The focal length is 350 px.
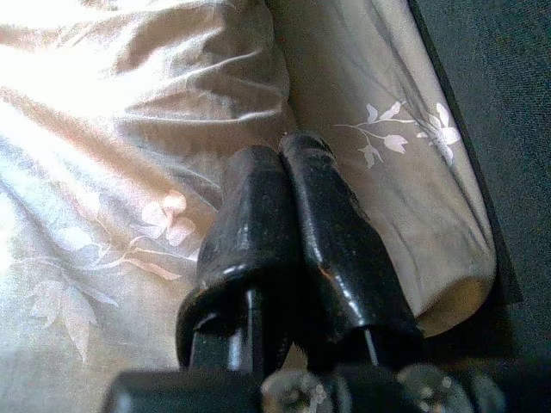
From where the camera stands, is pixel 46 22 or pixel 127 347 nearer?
pixel 127 347

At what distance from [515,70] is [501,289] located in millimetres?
190

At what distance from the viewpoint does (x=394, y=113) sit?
0.348 metres

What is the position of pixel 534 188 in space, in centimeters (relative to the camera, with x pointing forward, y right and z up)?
(21.2, 16.0, 0.9)

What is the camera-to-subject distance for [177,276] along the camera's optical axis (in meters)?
0.198

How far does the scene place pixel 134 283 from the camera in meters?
0.203

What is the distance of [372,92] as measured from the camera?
1.193 ft

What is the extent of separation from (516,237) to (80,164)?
325mm

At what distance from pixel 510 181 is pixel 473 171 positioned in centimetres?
6.9

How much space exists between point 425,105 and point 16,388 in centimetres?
39.6

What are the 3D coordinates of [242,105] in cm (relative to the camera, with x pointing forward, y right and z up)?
(26.0, -2.7, 7.4)

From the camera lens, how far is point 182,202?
21.3 cm

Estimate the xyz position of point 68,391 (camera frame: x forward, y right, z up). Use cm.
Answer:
(19.9, -12.3, -11.1)

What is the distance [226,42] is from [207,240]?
256 millimetres

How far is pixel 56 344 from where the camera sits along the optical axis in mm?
213

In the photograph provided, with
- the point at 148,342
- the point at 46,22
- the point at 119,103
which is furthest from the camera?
the point at 46,22

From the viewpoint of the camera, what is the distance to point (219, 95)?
0.252 metres

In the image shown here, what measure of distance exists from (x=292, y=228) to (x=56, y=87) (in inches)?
13.04

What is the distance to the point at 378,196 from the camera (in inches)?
12.63

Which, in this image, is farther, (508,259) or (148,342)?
(508,259)

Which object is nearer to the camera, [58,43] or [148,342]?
[148,342]

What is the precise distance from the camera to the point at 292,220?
0.206ft

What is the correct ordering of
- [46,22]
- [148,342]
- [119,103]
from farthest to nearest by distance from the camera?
[46,22], [119,103], [148,342]
